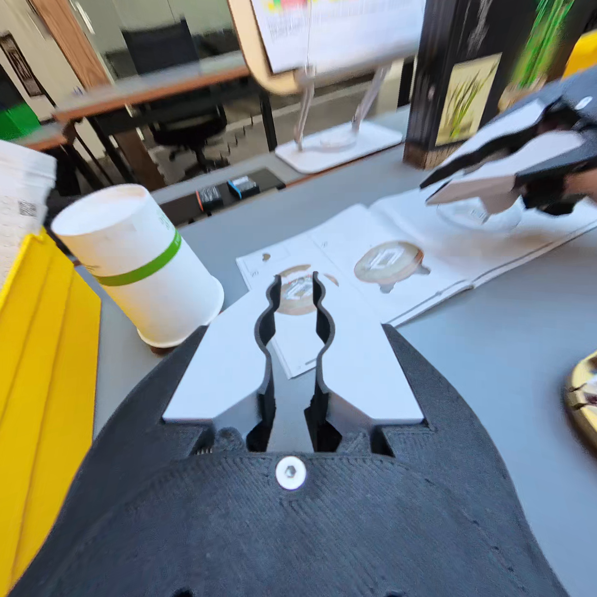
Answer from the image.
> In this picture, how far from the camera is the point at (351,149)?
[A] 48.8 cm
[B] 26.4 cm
A
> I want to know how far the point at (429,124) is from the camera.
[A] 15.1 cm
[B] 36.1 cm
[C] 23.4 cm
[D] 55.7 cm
B
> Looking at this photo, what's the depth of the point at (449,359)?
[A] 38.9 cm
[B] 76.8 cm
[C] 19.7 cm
C
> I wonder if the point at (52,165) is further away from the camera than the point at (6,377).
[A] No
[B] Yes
B
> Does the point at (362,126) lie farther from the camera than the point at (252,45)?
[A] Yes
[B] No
A
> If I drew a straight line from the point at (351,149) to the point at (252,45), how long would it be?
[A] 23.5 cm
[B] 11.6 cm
A
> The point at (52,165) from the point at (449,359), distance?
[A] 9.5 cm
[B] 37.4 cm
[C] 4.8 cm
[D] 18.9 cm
B
